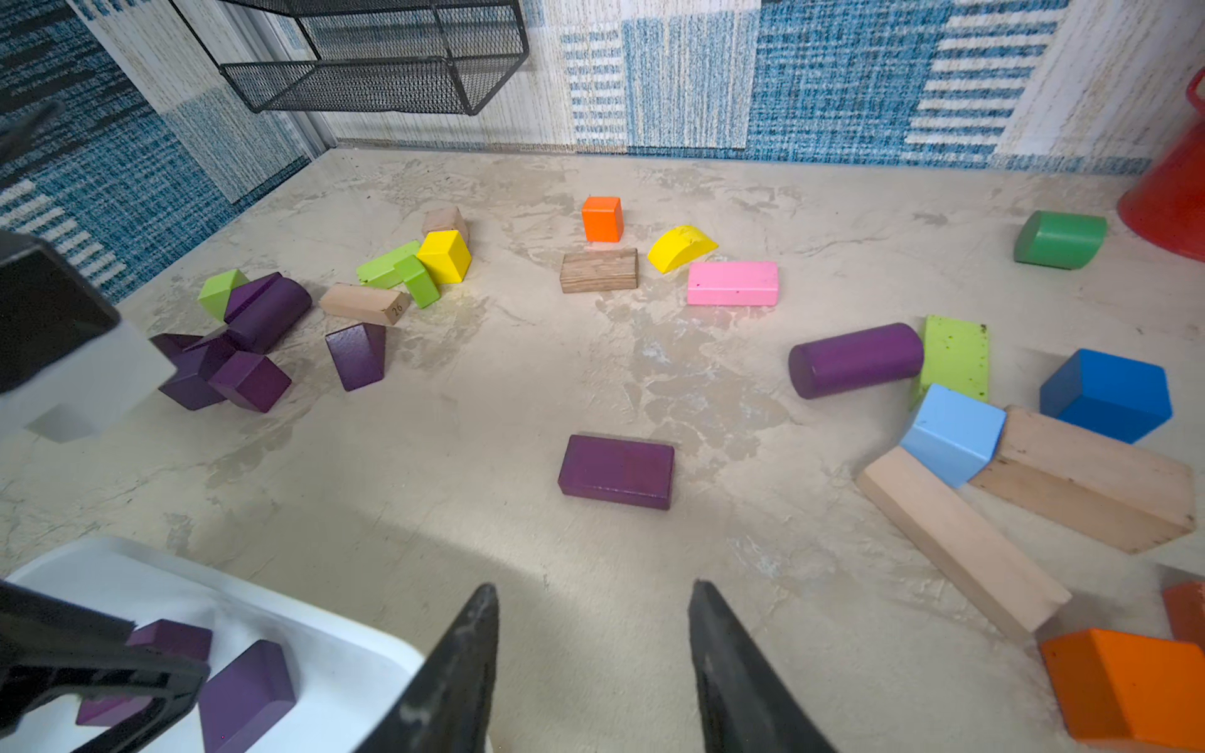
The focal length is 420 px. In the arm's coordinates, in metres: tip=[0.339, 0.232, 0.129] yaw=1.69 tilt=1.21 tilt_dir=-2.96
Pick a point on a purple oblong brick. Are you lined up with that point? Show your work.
Purple oblong brick: at (615, 470)
Going straight down, the gripper lands at: (641, 695)
Gap right in the picture ≈ -0.005 m
Gap up in the picture ≈ 0.090 m
Picture right, in the arm's axes = (cos(yaw), sin(yaw)) = (cos(1.69), sin(1.69)) = (-0.119, 0.993)
Picture up, in the arm's axes = (-sin(yaw), cos(yaw)) = (-0.993, -0.119)
Move = gap right × picture right + gap up × picture up = -0.005 × (-0.119, 0.993) + 0.090 × (-0.993, -0.119) = (-0.089, -0.016) m
Goal = tip + move = (0.339, 0.232) + (-0.089, -0.016) = (0.250, 0.216) m
Length of the move = √((-0.089)² + (-0.016)²) = 0.090 m
Lined up (within 0.02 m)? 0.090 ≥ 0.02, so no
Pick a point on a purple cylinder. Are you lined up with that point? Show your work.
Purple cylinder: at (853, 359)
Going straight down, the gripper lands at: (641, 695)
Gap right in the picture ≈ 0.127 m
Gap up in the picture ≈ 0.134 m
Picture right, in the arm's axes = (cos(yaw), sin(yaw)) = (cos(1.69), sin(1.69)) = (-0.119, 0.993)
Picture up, in the arm's axes = (-sin(yaw), cos(yaw)) = (-0.993, -0.119)
Move = gap right × picture right + gap up × picture up = 0.127 × (-0.119, 0.993) + 0.134 × (-0.993, -0.119) = (-0.148, 0.110) m
Goal = tip + move = (0.339, 0.232) + (-0.148, 0.110) = (0.191, 0.342) m
Length of the move = √((-0.148)² + 0.110²) = 0.184 m
Lined up (within 0.02 m)? 0.184 ≥ 0.02, so no
